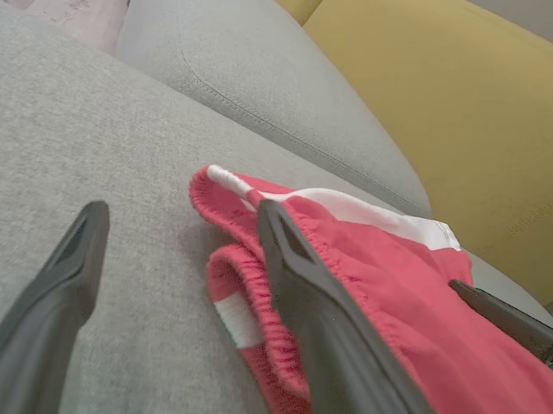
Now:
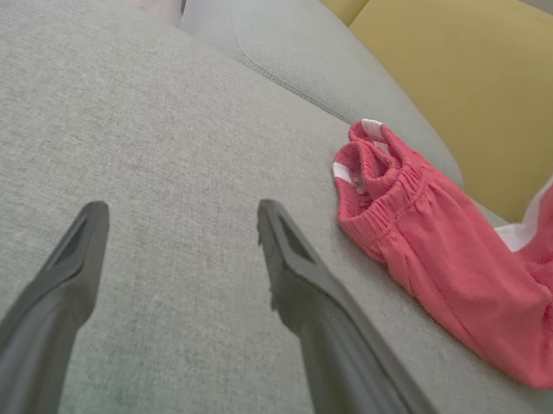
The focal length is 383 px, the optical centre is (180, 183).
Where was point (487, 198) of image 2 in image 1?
[455, 224]
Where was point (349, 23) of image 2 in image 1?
[304, 23]
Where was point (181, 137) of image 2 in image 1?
hidden
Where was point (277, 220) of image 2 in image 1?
on the gripper
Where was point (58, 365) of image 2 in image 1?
on the gripper
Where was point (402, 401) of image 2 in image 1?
on the gripper
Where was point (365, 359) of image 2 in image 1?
on the gripper
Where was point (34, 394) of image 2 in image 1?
on the gripper
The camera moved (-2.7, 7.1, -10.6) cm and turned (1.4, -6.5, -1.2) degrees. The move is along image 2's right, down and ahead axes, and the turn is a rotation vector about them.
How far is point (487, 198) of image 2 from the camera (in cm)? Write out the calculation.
Match in image 1: (455, 224)
Lens distortion: too large to triangulate
Depth ~ 71.6 cm
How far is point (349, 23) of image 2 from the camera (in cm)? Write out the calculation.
Match in image 1: (304, 23)
Lens distortion: small
Without the rotation = (304, 23) rotated by (-1.4, 6.5, 1.2) degrees = (356, 30)
Parallax in x = 356 - 349 = 7 px, too small to triangulate
Depth ~ 158.3 cm
